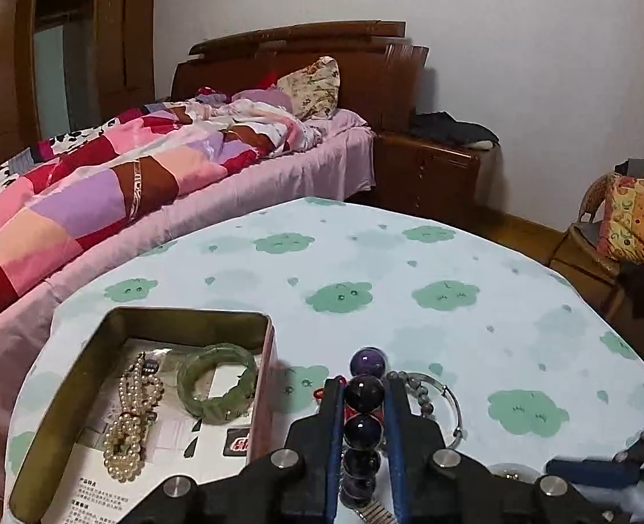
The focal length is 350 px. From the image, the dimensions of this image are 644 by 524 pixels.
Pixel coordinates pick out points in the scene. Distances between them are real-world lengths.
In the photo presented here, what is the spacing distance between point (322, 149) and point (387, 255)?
1150 millimetres

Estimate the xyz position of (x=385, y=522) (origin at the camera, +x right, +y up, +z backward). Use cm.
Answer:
(2.9, -13.3, -14.3)

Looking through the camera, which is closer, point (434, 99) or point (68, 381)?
point (68, 381)

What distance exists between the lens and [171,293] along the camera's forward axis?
35.4 centimetres

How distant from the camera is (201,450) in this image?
0.205 meters

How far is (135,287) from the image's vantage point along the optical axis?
0.362 metres

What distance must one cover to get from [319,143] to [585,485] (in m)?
1.514

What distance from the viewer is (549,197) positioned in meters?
1.611

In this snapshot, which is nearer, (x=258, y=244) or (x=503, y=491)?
(x=503, y=491)

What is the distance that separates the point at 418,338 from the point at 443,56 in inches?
72.89

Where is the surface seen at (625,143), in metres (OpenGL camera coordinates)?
(1.521, 0.673, -1.243)

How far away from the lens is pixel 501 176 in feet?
5.659

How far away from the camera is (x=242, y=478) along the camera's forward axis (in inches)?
2.73

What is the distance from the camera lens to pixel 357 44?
167.6 cm

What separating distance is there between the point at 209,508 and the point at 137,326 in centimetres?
25.7

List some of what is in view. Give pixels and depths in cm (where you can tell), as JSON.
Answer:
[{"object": "table", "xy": [473, 258], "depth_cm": 39.3}, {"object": "green bangle", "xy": [216, 382]}, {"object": "open tin", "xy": [70, 408], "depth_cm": 19.6}, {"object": "pearl strand", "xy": [130, 431]}, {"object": "dark bead bracelet", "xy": [364, 431]}]

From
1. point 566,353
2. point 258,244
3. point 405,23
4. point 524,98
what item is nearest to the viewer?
point 566,353

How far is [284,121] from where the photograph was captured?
1362 millimetres
